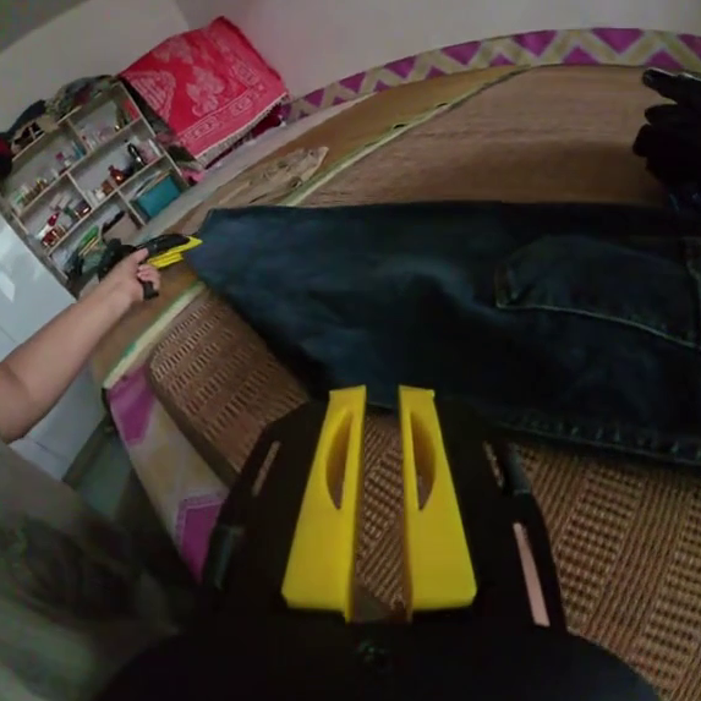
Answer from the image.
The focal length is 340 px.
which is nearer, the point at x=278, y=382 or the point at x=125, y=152 the point at x=278, y=382
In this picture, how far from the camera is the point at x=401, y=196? about 1.8 feet
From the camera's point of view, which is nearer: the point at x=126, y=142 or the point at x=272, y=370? the point at x=272, y=370
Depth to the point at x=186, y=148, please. about 7.3 feet
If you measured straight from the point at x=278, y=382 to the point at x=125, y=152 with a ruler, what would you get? about 9.9 feet
